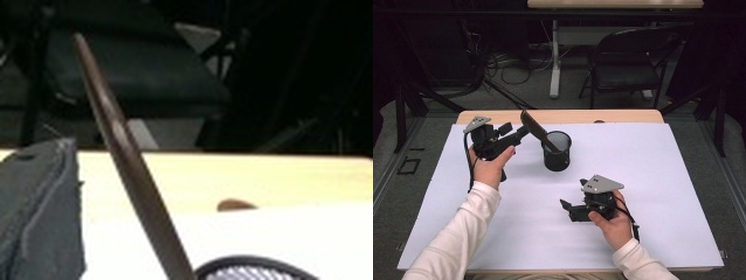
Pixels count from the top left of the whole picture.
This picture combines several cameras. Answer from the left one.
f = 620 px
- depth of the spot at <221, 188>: 50.9cm
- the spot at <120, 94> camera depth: 104.0cm
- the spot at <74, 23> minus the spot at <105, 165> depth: 67.2cm
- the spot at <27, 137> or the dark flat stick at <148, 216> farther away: The spot at <27, 137>
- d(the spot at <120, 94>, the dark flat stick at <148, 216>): 90.7cm
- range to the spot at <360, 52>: 141.4cm
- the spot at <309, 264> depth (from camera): 43.5cm
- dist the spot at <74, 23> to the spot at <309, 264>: 82.7cm
